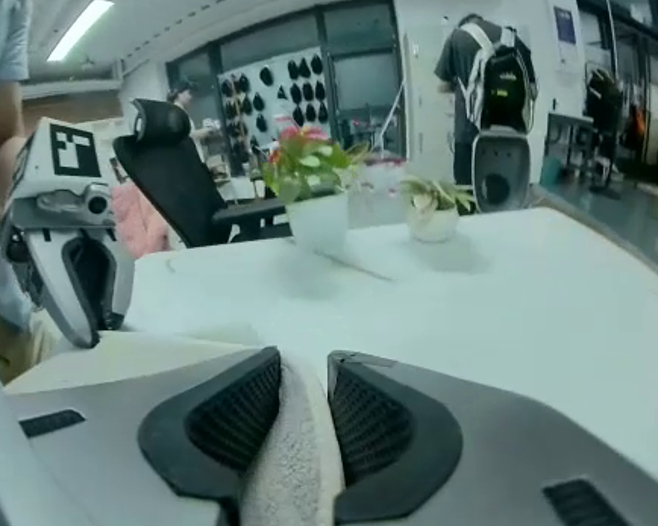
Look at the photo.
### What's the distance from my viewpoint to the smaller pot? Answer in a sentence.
From the lens, the smaller pot is about 9.6 inches away.

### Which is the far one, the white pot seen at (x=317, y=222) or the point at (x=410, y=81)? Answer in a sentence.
Checking the white pot seen at (x=317, y=222) against the point at (x=410, y=81), the farther from the camera turns out to be the point at (x=410, y=81).

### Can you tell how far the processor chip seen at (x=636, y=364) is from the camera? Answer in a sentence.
This image doesn't seem to have a processor chip in it.

